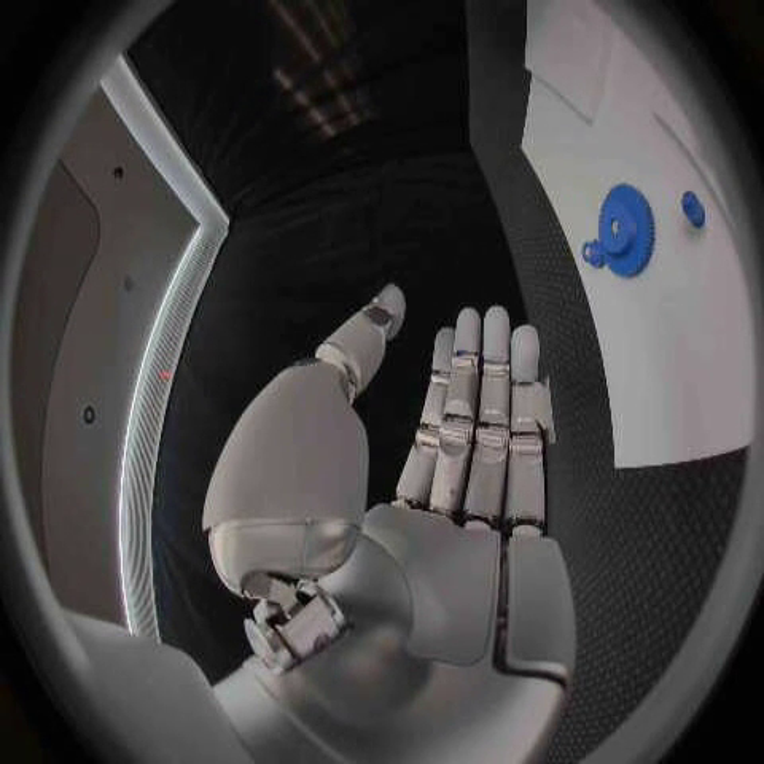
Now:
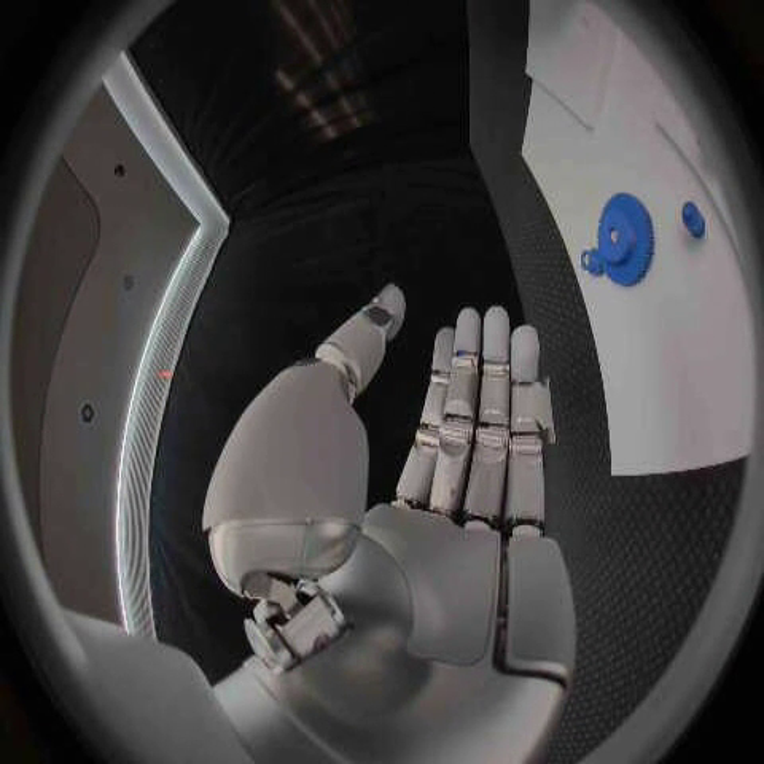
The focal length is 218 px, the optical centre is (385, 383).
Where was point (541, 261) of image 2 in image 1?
[542, 255]
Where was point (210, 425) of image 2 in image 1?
[211, 425]
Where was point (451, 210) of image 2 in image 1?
[450, 207]
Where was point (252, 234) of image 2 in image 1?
[251, 234]
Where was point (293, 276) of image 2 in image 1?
[293, 275]
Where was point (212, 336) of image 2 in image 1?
[212, 336]
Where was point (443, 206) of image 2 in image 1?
[442, 203]
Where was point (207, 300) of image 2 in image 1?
[207, 300]
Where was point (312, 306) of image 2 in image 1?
[312, 305]
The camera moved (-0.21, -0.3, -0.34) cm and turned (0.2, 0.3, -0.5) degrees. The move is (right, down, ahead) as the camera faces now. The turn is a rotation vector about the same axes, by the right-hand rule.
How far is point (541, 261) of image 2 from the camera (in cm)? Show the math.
Match in image 1: (542, 255)
Lens distortion: too large to triangulate
Estimated depth ≈ 24.2 cm
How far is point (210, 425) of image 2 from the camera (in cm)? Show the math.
Match in image 1: (211, 425)
Lens distortion: too large to triangulate
Estimated depth ≈ 83.6 cm
